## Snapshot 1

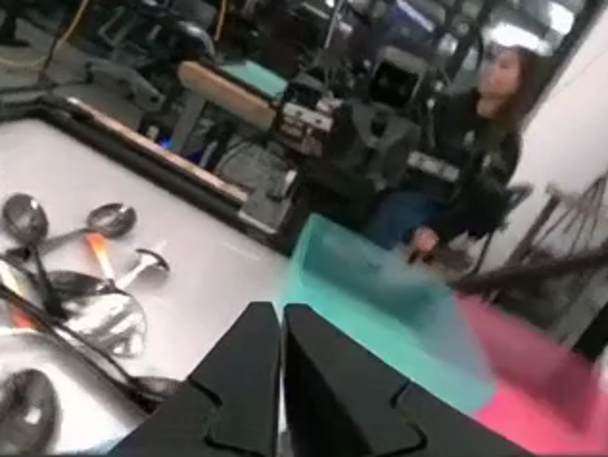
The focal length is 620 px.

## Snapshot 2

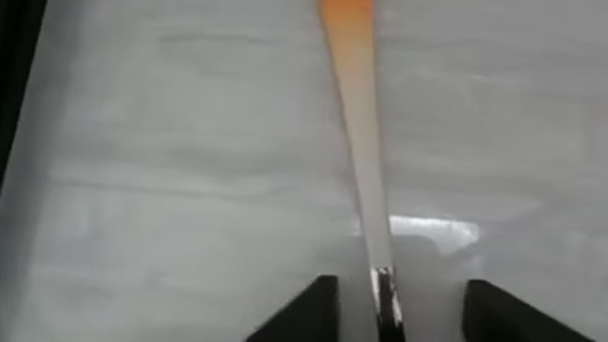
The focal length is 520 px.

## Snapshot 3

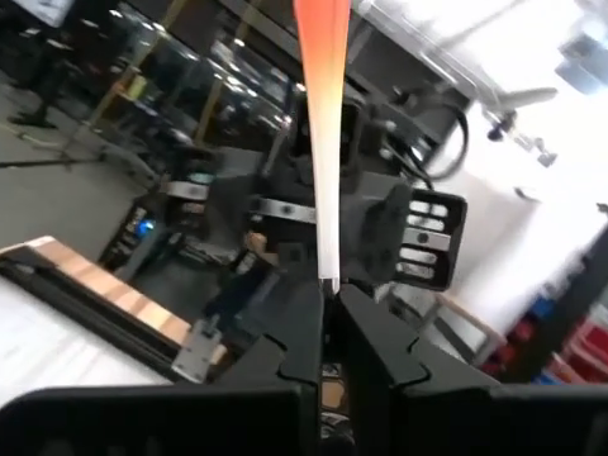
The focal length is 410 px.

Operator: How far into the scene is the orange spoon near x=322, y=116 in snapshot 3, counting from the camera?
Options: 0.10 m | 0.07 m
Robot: 0.10 m
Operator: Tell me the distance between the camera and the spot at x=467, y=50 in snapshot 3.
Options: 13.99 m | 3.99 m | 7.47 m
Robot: 3.99 m
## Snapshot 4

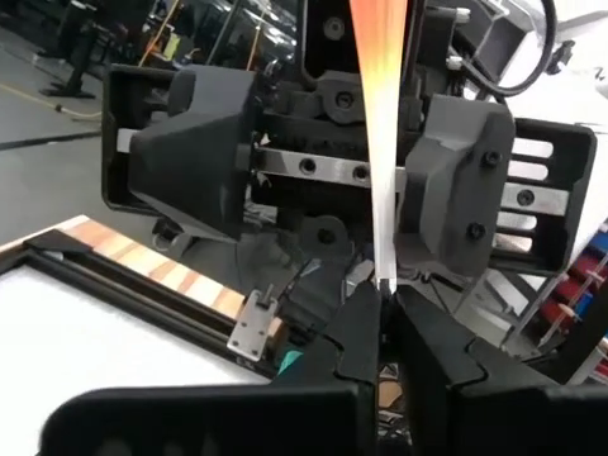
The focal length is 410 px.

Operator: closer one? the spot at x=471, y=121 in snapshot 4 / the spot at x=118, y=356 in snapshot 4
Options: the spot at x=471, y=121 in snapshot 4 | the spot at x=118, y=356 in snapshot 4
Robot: the spot at x=471, y=121 in snapshot 4
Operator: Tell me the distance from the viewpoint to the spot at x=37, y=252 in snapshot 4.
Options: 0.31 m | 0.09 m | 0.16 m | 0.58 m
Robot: 0.58 m
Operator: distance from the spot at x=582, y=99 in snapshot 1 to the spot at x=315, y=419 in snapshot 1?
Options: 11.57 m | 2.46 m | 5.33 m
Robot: 5.33 m
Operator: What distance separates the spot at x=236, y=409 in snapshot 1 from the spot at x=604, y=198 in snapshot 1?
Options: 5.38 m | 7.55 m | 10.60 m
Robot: 5.38 m
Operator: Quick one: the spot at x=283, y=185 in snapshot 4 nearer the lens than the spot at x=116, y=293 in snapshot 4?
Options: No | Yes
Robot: Yes
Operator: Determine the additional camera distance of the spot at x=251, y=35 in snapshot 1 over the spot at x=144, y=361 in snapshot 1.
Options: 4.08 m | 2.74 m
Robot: 4.08 m
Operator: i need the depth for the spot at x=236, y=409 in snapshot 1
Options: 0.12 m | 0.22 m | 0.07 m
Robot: 0.07 m
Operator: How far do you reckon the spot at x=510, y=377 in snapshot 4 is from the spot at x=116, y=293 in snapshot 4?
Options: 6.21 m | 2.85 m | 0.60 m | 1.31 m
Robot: 0.60 m
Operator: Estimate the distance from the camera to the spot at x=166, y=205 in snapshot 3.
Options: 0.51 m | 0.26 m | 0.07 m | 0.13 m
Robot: 0.26 m
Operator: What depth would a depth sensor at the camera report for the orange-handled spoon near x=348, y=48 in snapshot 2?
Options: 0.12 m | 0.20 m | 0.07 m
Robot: 0.12 m
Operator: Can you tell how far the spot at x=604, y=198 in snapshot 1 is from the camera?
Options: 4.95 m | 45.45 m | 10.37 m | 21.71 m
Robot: 4.95 m
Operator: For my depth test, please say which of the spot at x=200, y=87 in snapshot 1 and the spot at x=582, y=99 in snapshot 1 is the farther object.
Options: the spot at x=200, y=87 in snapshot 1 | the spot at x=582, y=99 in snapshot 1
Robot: the spot at x=582, y=99 in snapshot 1
